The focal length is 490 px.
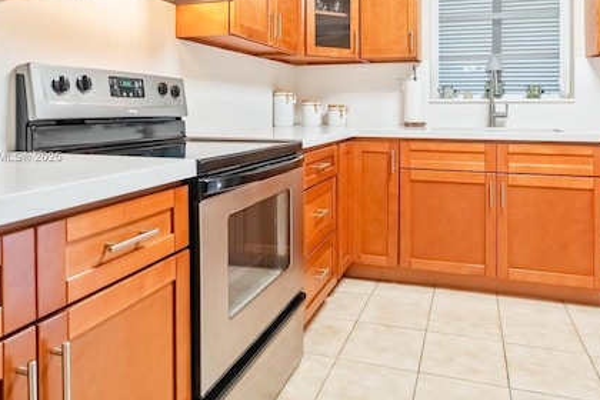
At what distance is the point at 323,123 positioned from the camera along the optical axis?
11.4ft

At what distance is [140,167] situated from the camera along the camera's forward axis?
105 cm

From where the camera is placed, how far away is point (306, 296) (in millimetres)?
2189

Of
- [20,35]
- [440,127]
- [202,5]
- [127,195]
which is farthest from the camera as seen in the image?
[440,127]

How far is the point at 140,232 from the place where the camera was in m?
1.08

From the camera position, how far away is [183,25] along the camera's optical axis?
221cm

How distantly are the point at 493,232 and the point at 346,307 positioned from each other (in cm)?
91

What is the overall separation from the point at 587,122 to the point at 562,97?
222 millimetres

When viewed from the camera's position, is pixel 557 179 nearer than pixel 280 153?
No

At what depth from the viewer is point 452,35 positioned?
3247 mm

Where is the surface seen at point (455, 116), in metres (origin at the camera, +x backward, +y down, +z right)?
(-3.20, -0.57, 1.06)

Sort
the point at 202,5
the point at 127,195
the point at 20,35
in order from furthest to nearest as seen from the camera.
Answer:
the point at 202,5 > the point at 20,35 > the point at 127,195

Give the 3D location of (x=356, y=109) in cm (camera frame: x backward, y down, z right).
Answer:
(-343, -65, 41)

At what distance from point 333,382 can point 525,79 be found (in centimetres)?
235

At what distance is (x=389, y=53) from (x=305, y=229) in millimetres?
1492

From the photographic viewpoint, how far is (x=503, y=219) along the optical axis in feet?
8.57

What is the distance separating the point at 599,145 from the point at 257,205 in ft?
6.10

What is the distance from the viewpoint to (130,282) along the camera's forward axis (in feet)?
3.50

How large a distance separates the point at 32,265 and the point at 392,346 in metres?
1.65

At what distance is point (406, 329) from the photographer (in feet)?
7.61

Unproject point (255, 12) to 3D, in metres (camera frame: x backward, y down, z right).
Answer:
(-2.34, -0.92, -0.22)

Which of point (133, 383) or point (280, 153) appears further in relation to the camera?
point (280, 153)

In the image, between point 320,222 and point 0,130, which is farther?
point 320,222
